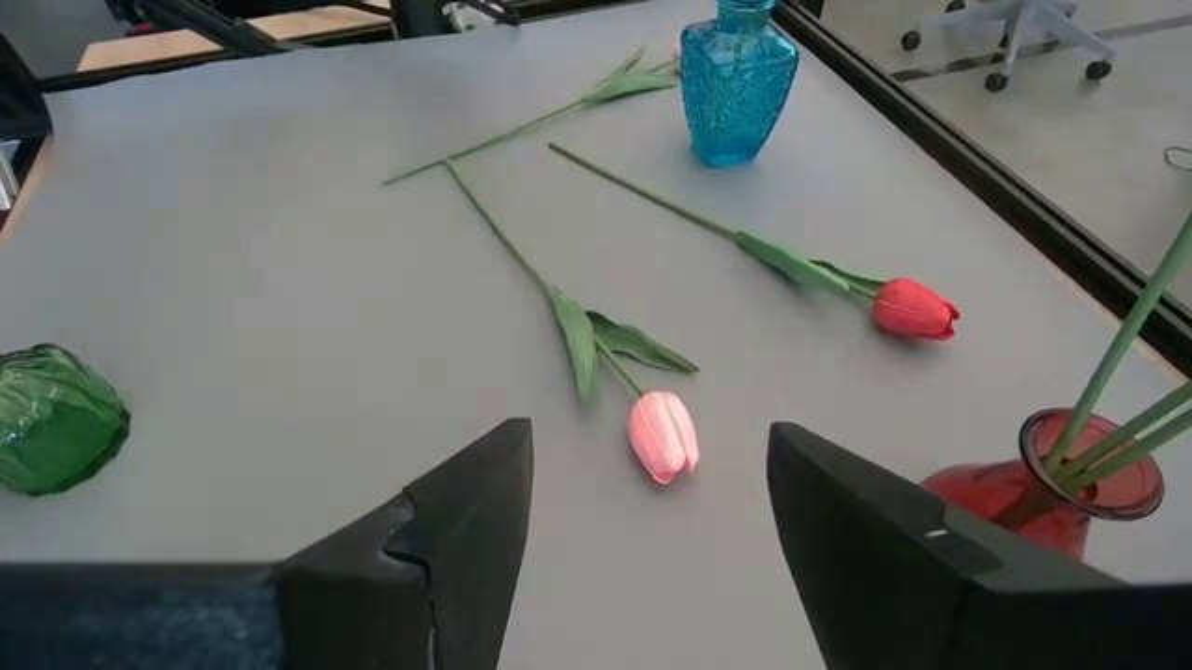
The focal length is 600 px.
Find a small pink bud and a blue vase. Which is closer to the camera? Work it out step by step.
Small pink bud: pixel (660, 419), depth ≈ 30.6 cm
Blue vase: pixel (738, 58), depth ≈ 40.7 cm
Depths: 30.6 < 40.7
Answer: small pink bud
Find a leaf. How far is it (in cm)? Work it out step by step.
Position in the image: (623, 337)
Edges: (593, 326), (698, 370)
Apparent span = sqrt((698 - 593)^2 + (370 - 326)^2) = 114 px
True span ≈ 6.9 cm
Distance from the camera = focal length * true span / apparent span = 600 * 6.9 / 114 = 36.3 cm
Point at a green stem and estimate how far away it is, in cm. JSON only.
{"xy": [1131, 319], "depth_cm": 19.8}
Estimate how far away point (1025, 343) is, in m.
0.360
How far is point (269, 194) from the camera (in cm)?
47.4
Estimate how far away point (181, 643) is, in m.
0.036
